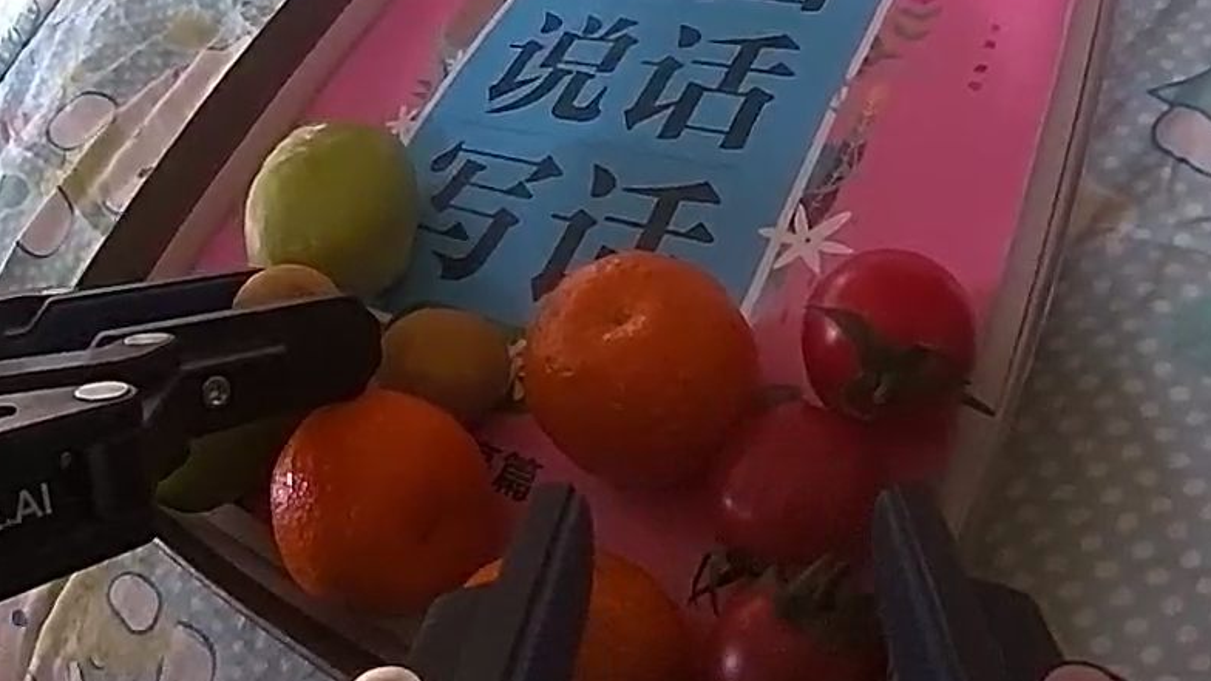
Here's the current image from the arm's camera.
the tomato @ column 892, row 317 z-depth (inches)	6.0
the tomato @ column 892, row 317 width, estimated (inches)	1.1
